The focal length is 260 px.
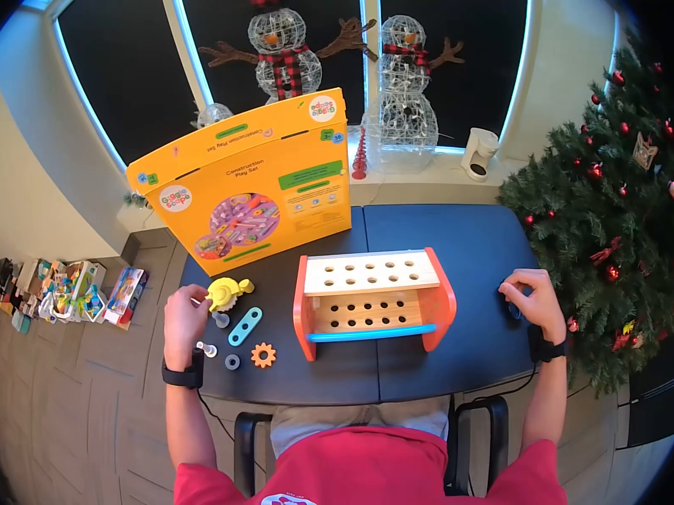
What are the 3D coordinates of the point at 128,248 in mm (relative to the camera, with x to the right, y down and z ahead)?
(-1421, -40, 1350)

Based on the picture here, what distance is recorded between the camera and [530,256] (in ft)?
1.986

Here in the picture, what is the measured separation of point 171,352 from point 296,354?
0.253 meters

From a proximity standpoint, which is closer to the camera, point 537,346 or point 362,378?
point 537,346

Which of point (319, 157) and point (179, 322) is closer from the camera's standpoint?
point (179, 322)

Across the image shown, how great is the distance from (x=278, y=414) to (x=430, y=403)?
34.6 centimetres

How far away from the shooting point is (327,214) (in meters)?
0.586

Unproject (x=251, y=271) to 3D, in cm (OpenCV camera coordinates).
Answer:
(-20.9, 4.7, 60.8)

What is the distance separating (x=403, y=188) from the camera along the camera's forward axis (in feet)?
4.266

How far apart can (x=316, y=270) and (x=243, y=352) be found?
24.3cm

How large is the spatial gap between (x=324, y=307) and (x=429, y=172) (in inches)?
41.53

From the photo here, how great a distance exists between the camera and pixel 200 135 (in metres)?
0.340

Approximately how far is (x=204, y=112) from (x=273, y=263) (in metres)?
0.831

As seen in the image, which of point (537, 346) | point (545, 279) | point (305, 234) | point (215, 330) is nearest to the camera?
point (545, 279)

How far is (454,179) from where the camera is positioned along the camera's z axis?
126.9 centimetres

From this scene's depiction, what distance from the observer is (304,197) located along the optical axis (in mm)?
529

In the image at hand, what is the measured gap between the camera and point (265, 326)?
525mm

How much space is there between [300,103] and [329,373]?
49.1cm

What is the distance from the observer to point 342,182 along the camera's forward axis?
20.67 inches

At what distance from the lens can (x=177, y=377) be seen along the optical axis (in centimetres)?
29.1

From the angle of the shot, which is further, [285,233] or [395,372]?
[285,233]

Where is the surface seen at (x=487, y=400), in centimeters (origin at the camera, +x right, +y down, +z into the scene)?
(34.4, 32.8, 43.9)

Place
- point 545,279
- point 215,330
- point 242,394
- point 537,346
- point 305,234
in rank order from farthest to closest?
point 305,234
point 215,330
point 242,394
point 537,346
point 545,279
